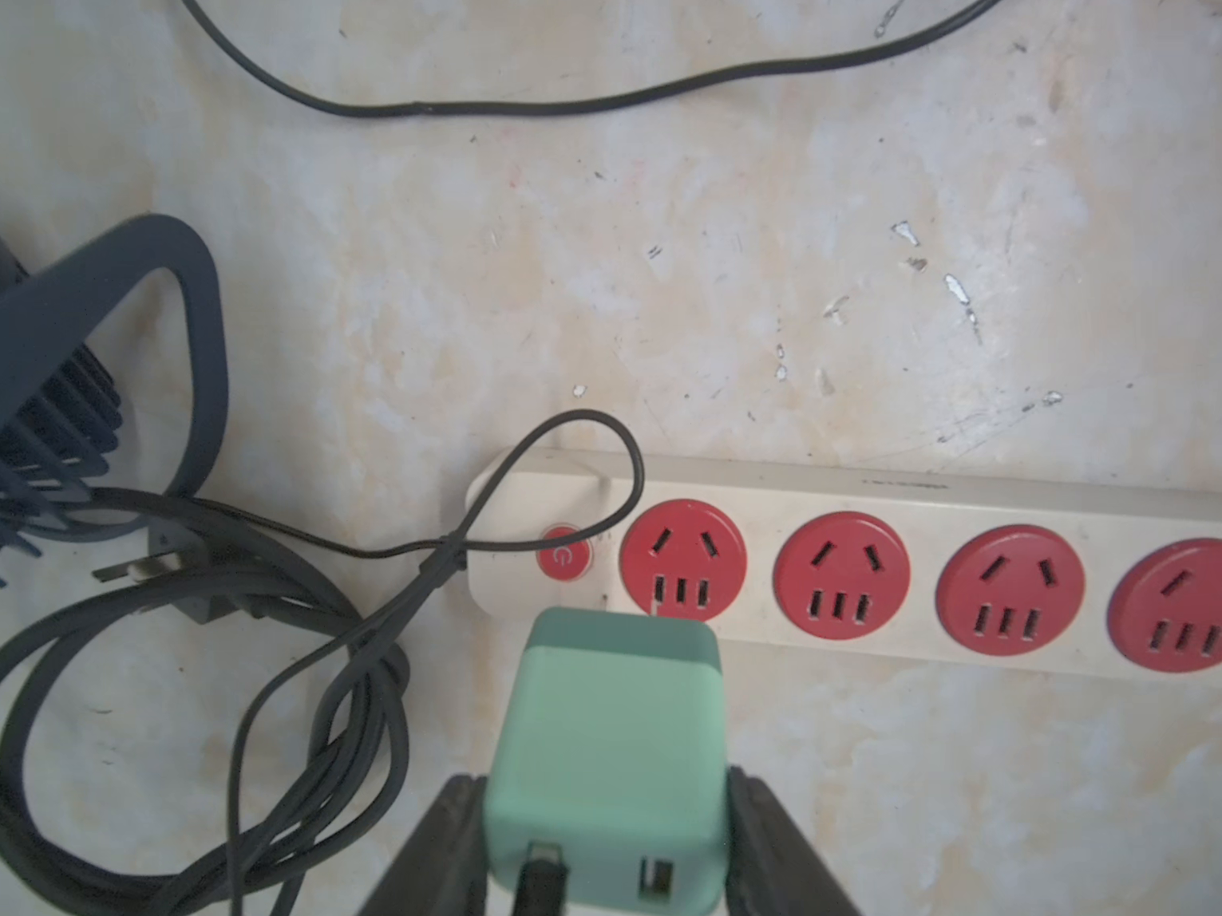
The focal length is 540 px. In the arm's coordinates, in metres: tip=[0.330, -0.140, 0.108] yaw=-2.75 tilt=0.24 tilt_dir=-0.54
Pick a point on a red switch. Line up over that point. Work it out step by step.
Red switch: pixel (563, 555)
Spot straight below the gripper: (588, 788)
Offset right in the image ~ -0.017 m
Offset up in the image ~ 0.011 m
Image right, in the arm's axes = (cos(yaw), sin(yaw)) = (cos(-2.75), sin(-2.75)) = (-0.924, -0.382)
Image up, in the arm's axes = (-sin(yaw), cos(yaw)) = (0.382, -0.924)
Move = offset right * image right + offset up * image up = -0.017 * (-0.924, -0.382) + 0.011 * (0.382, -0.924) = (0.020, -0.004) m
Target = tip + move = (0.330, -0.140) + (0.020, -0.004) = (0.350, -0.144) m
Length of the move = sqrt(0.020**2 + (-0.004)**2) = 0.02040 m
Lined up to begin with (within 0.02 m)? 0.02040 >= 0.02, so no
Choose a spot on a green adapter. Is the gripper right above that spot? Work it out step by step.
Green adapter: pixel (609, 708)
Spot straight below the gripper: (588, 788)
Offset right in the image ~ 0.003 m
Offset up in the image ~ 0.013 m
Image right, in the arm's axes = (cos(yaw), sin(yaw)) = (cos(-2.75), sin(-2.75)) = (-0.924, -0.382)
Image up, in the arm's axes = (-sin(yaw), cos(yaw)) = (0.382, -0.924)
Move = offset right * image right + offset up * image up = 0.003 * (-0.924, -0.382) + 0.013 * (0.382, -0.924) = (0.002, -0.013) m
Target = tip + move = (0.330, -0.140) + (0.002, -0.013) = (0.332, -0.153) m
Length of the move = sqrt(0.002**2 + (-0.013)**2) = 0.013 m
Lined up (within 0.02 m)? 0.013 < 0.02, so yes
